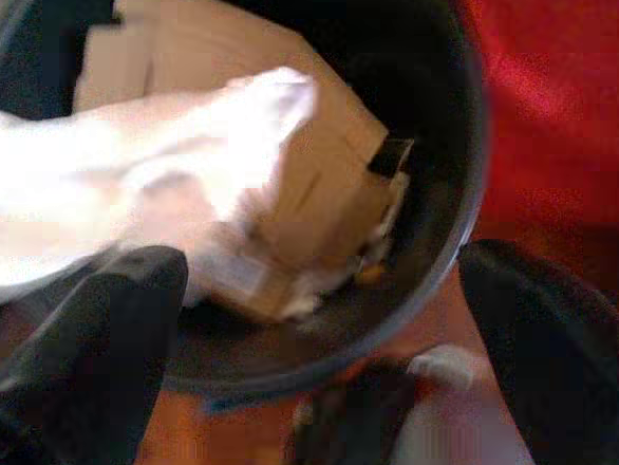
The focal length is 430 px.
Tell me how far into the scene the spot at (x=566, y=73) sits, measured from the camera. Close to 20.4 cm.
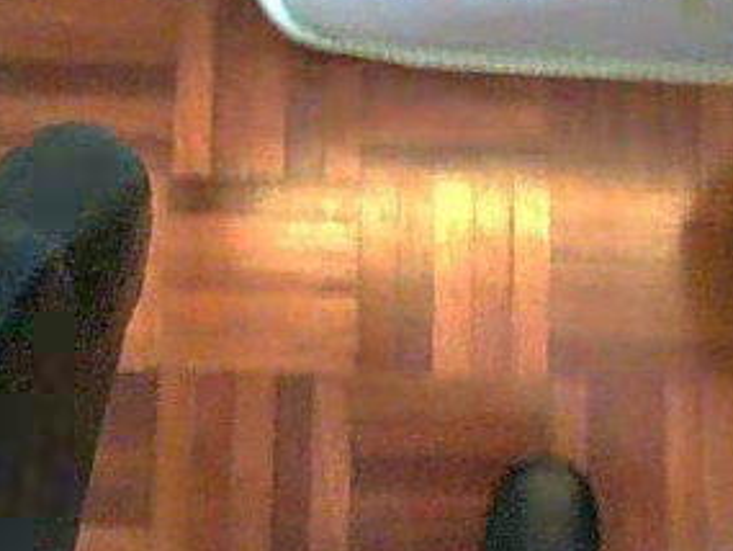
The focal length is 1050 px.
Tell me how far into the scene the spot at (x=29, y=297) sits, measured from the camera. Close to 7.3 cm.
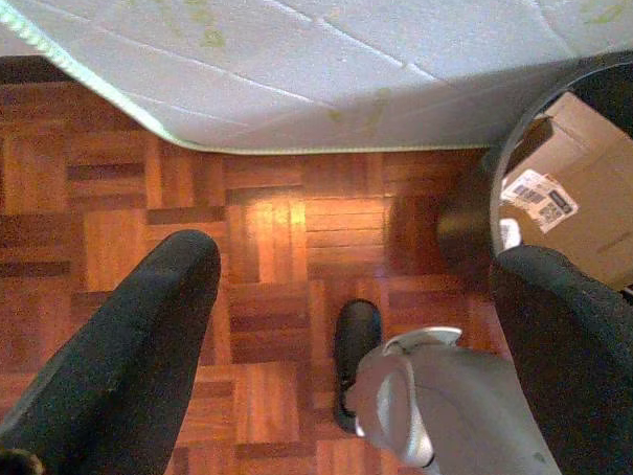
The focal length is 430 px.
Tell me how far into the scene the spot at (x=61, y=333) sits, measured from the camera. Close to 65.3 cm.
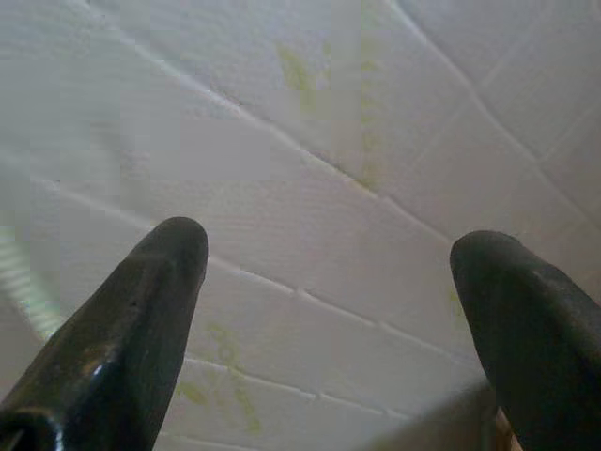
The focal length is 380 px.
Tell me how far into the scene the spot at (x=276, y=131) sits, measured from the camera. Close to 27.9 cm.
